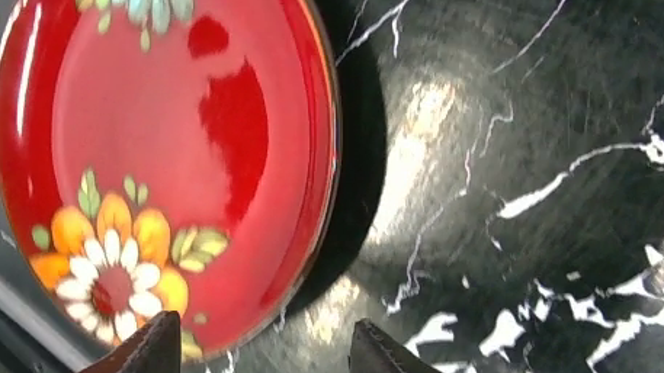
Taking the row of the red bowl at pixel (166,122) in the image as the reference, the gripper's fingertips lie below it.
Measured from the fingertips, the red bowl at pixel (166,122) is 94 mm away.
